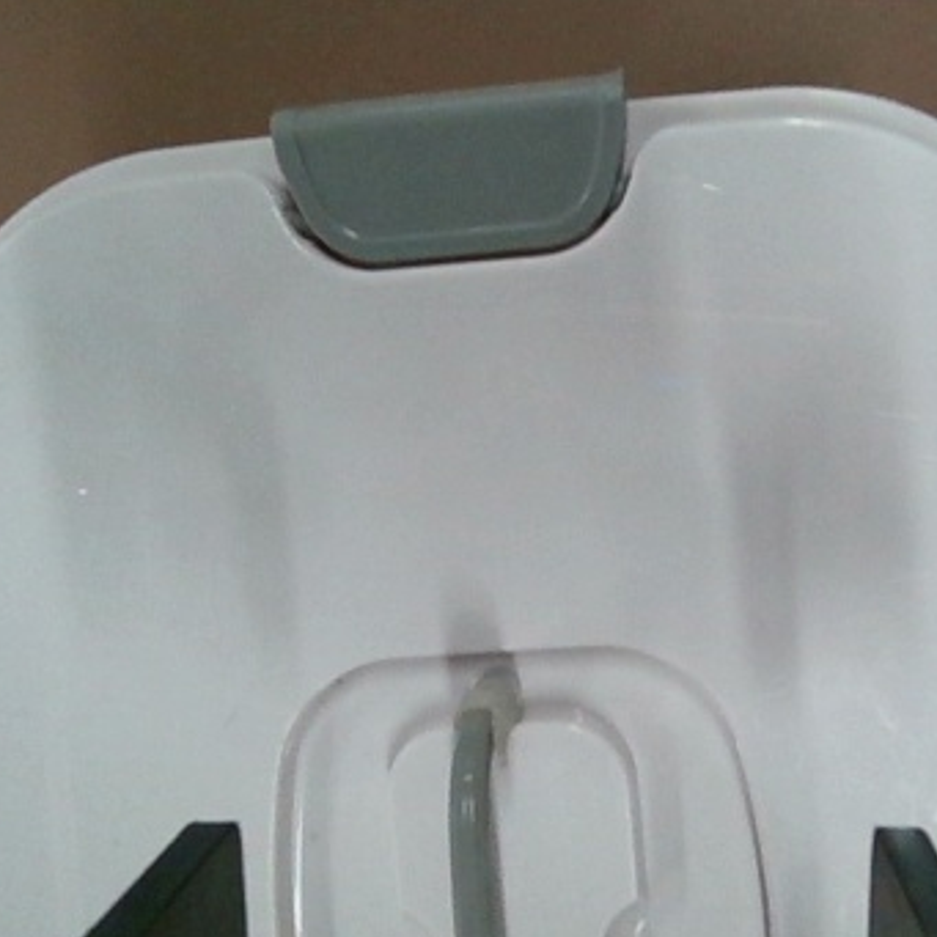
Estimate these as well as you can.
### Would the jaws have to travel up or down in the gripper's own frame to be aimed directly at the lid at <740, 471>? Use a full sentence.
In the end effector's frame, the vertical direction toward the lid at <740, 471> is up.

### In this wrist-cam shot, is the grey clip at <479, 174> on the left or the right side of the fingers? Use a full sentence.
Compared with the jaws, the grey clip at <479, 174> is off to the left.

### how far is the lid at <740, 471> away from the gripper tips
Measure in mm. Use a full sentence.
The lid at <740, 471> lies roughly 78 millimeters from the fingertips.

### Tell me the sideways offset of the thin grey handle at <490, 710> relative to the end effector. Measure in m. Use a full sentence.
To line the gripper up with the thin grey handle at <490, 710>, it needs to move 0.015 meters to the left.

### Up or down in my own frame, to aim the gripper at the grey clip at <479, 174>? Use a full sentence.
In gripper coordinates, pointing straight at the grey clip at <479, 174> requires the gripper to move up.

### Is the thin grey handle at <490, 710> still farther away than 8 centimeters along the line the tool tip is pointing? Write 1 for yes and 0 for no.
0

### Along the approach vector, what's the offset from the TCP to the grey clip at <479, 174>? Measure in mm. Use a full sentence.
Ignoring sideways offset, the grey clip at <479, 174> is ahead of the fingertips along the approach axis by 38 millimeters.

